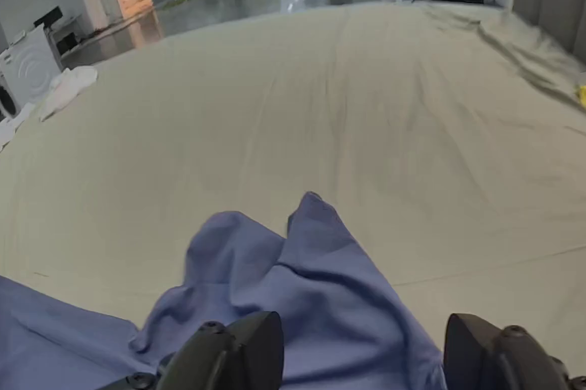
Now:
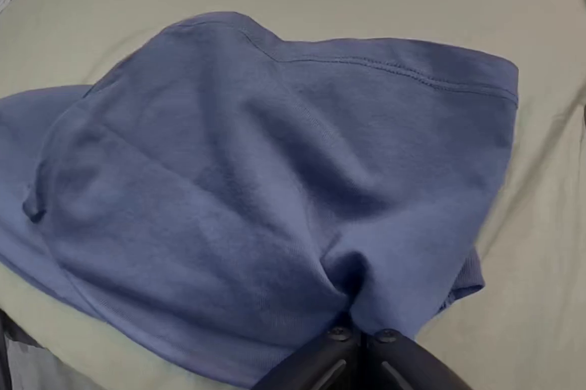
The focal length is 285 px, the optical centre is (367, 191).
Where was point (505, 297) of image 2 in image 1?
out of view
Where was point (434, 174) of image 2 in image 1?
out of view
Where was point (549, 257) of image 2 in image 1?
out of view
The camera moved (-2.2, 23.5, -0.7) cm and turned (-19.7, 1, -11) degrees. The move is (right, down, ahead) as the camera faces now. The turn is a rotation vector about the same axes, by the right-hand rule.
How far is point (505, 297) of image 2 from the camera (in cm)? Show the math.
Same point in image 1: out of view, so can't triangulate
Estimated depth: about 12.3 cm
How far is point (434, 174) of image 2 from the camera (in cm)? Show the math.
Same point in image 1: out of view, so can't triangulate
Estimated depth: about 11.9 cm
